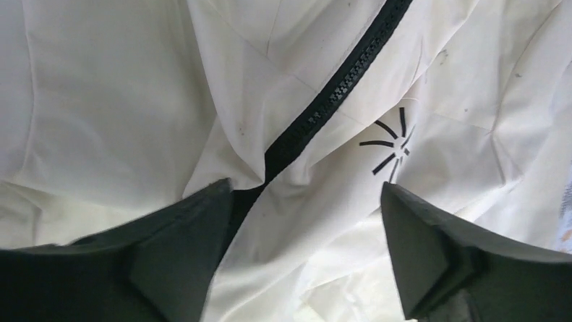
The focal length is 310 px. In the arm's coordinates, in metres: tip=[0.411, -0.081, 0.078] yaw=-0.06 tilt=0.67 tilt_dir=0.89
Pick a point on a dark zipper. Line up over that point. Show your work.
Dark zipper: at (346, 72)
Spot straight below the gripper: (292, 179)
Error right in the picture ~ 0.016 m
Error up in the picture ~ 0.056 m
Picture right, in the arm's axes = (cos(yaw), sin(yaw)) = (cos(-0.06), sin(-0.06)) = (0.998, -0.060)
Picture up, in the arm's axes = (-sin(yaw), cos(yaw)) = (0.060, 0.998)
Move = error right * picture right + error up * picture up = 0.016 * (0.998, -0.060) + 0.056 * (0.060, 0.998) = (0.019, 0.055) m
Goal = tip + move = (0.411, -0.081) + (0.019, 0.055) = (0.430, -0.026) m
Distance to move = sqrt(0.019**2 + 0.055**2) = 0.058 m
Lined up before the move (within 0.02 m)? 0.058 >= 0.02, so no
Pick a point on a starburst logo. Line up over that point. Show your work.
Starburst logo: at (389, 145)
Spot straight below the gripper: (292, 179)
Error right in the picture ~ 0.060 m
Error up in the picture ~ 0.012 m
Picture right, in the arm's axes = (cos(yaw), sin(yaw)) = (cos(-0.06), sin(-0.06)) = (0.998, -0.060)
Picture up, in the arm's axes = (-sin(yaw), cos(yaw)) = (0.060, 0.998)
Move = error right * picture right + error up * picture up = 0.060 * (0.998, -0.060) + 0.012 * (0.060, 0.998) = (0.061, 0.008) m
Goal = tip + move = (0.411, -0.081) + (0.061, 0.008) = (0.472, -0.073) m
Distance to move = sqrt(0.061**2 + 0.008**2) = 0.062 m
Lined up before the move (within 0.02 m)? 0.062 >= 0.02, so no
